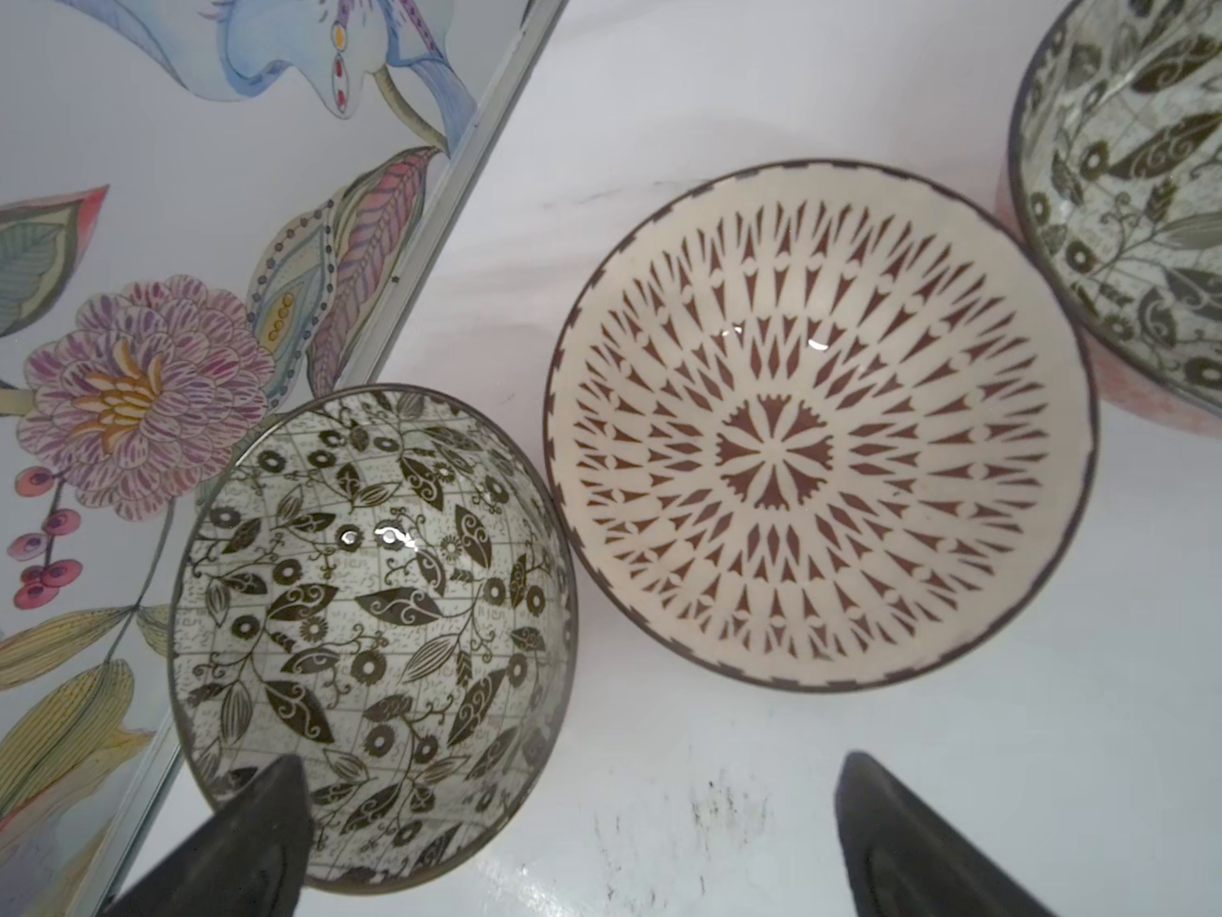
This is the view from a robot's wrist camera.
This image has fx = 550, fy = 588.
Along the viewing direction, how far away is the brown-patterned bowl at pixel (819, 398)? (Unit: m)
Approximately 0.162 m
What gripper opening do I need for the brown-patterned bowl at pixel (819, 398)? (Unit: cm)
Approximately 11.3 cm
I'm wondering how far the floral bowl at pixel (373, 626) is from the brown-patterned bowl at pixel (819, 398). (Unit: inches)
Approximately 6.3 in
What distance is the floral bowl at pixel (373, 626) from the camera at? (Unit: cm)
Approximately 18.8 cm
